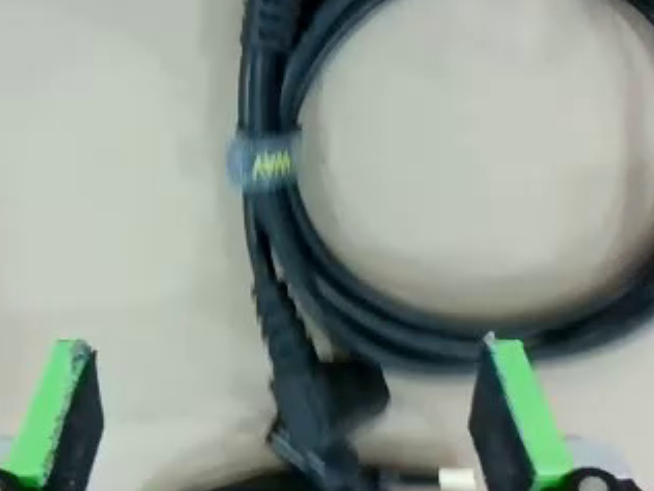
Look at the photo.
Q1. dist the point at (75, 197) to the point at (102, 452) in cm?
A1. 9.7 centimeters

Q2. dist the point at (290, 15) to the point at (532, 85) in cm?
A2. 7.2 centimeters

Q3. dist the point at (491, 42) to the point at (187, 460) in cm?
A3. 17.1 centimeters

Q4. Looking at this photo, what's the depth of the point at (553, 201) in cm?
A4. 21.5 centimeters

Q5. I'd like the distance from the camera to the point at (290, 15). [cm]
A5. 17.4 centimeters

Q6. How far into the scene is the point at (532, 85), counting from the camera in cm?
A6. 20.1 centimeters

Q7. Can you see whether the point at (491, 42) or the point at (102, 452) is farther from the camera?
A7. the point at (102, 452)

Q8. Is it the case that the point at (187, 460) lies farther from the camera than the point at (75, 197)? True or false?
A8. true

